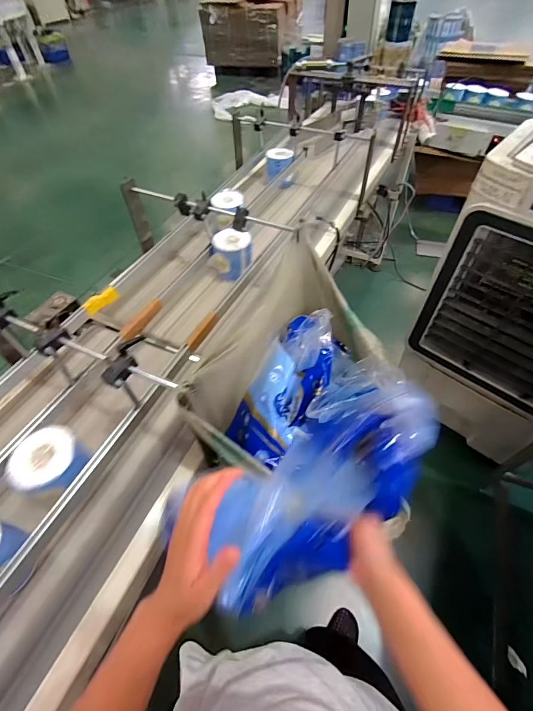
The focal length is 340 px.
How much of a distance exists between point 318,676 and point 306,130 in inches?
68.07

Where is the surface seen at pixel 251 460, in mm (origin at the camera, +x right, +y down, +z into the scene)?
(-24, 170, 553)

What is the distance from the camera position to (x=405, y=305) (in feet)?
7.56

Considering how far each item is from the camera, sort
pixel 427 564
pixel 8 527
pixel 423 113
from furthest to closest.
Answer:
1. pixel 423 113
2. pixel 427 564
3. pixel 8 527

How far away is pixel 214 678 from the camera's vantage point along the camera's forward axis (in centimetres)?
40.6

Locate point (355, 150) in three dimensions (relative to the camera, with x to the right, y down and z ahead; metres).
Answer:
(0.350, -0.811, 1.348)

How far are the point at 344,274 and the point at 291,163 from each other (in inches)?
51.95

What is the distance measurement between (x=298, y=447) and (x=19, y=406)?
0.67 metres

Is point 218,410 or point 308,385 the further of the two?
point 308,385

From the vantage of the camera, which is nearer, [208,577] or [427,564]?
[208,577]

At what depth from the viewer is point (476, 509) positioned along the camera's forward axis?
1367mm

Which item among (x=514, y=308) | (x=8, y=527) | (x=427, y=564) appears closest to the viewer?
(x=8, y=527)

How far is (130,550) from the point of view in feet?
1.87

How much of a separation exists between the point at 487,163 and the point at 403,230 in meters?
1.79

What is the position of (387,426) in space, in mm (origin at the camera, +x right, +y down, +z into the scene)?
(130, 76, 365)

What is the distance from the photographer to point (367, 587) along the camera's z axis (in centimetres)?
38.0

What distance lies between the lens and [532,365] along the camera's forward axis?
3.517 feet

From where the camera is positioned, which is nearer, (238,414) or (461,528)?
(238,414)

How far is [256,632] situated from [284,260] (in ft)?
4.02

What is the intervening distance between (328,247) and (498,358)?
682mm

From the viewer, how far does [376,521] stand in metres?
0.40

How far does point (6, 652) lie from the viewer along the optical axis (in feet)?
1.60

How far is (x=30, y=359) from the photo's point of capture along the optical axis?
743 mm
